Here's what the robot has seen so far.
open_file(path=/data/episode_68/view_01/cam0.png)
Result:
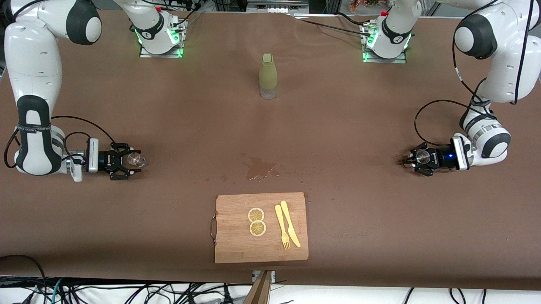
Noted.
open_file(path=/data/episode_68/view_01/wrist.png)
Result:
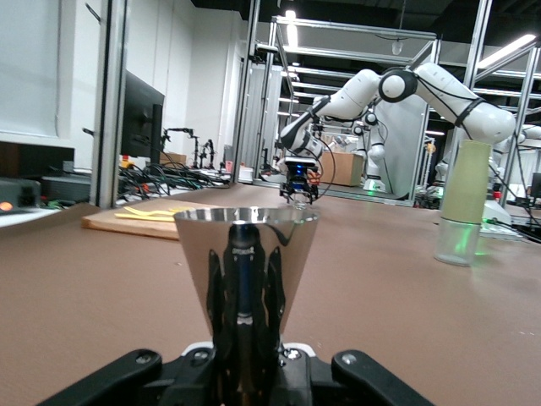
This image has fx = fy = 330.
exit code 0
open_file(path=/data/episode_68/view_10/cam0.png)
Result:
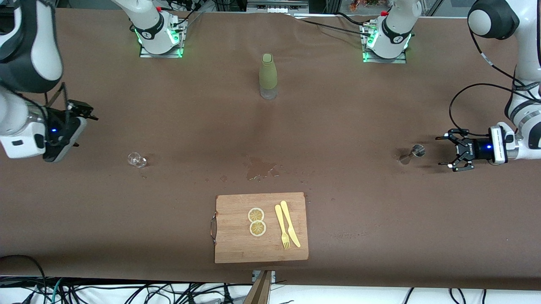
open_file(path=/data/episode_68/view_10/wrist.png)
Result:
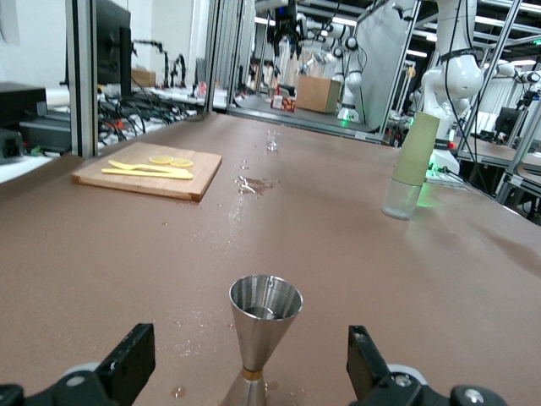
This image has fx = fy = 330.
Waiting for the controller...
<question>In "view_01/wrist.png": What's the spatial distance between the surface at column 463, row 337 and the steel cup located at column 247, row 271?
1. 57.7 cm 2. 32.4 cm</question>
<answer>2</answer>
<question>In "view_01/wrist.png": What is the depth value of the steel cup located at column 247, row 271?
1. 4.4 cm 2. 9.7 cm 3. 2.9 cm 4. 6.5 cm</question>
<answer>2</answer>
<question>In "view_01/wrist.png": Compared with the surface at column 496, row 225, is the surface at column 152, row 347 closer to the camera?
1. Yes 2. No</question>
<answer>1</answer>
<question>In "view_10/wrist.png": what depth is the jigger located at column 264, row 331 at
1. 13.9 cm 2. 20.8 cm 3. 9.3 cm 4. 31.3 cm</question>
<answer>2</answer>
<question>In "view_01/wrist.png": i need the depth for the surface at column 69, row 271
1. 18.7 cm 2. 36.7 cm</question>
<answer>2</answer>
